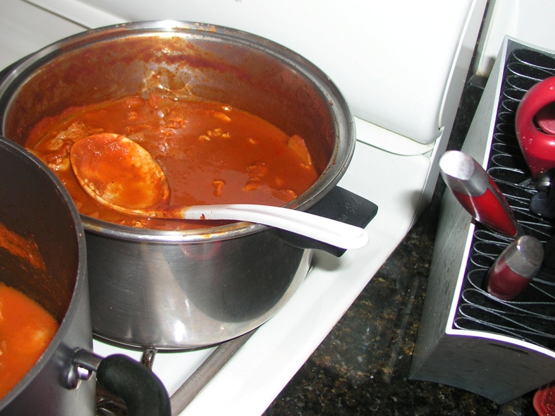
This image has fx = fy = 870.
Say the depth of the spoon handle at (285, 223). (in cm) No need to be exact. Roughly 55 cm from the viewpoint.
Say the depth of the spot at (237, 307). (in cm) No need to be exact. Roughly 60 cm from the viewpoint.
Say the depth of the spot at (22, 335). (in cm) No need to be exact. Roughly 60 cm from the viewpoint.
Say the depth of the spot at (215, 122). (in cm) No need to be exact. Roughly 80 cm from the viewpoint.
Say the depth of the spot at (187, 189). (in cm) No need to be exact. Roughly 73 cm from the viewpoint.
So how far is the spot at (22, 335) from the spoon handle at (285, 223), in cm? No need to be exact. Estimated: 20 cm.
